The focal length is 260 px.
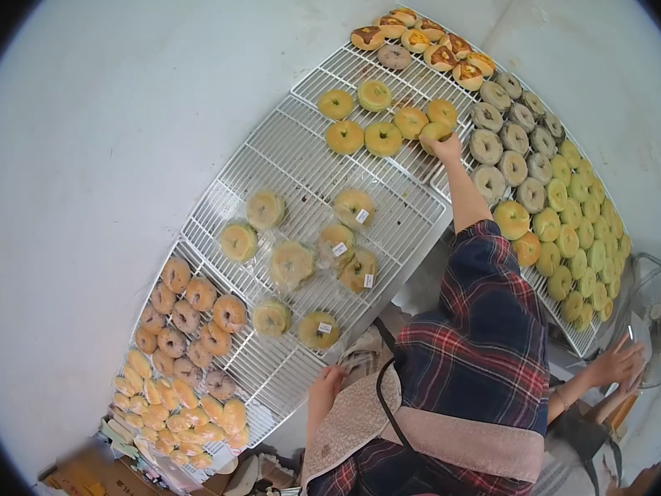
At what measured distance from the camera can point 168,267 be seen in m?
0.630

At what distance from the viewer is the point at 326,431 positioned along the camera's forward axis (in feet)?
0.969

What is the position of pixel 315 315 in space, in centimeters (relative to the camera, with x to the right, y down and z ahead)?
(-3.7, 16.5, 60.4)

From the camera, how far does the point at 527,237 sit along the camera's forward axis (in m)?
0.539

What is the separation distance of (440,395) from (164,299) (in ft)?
2.420

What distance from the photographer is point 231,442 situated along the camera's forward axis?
1.960 ft

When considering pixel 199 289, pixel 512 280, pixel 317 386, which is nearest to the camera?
pixel 512 280

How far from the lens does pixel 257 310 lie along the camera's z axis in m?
0.599

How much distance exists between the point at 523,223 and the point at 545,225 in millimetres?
114

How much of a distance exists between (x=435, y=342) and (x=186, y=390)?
78.1cm

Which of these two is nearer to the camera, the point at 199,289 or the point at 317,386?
the point at 317,386

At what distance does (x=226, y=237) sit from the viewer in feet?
2.020

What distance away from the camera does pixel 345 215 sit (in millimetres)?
569

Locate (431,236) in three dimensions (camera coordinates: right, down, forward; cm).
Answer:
(26.0, -2.9, 61.7)

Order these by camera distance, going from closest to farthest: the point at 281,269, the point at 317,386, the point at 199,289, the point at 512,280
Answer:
the point at 512,280
the point at 317,386
the point at 281,269
the point at 199,289

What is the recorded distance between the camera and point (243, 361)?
2.147 feet

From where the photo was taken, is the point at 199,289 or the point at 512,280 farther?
the point at 199,289

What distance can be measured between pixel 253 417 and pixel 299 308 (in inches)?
16.62

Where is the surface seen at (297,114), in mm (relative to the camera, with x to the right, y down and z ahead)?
(-97, -376, 645)

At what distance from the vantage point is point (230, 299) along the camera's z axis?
0.612 meters

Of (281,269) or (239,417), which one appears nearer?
(281,269)

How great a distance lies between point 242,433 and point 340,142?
2.964ft

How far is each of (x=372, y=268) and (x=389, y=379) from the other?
0.323 metres
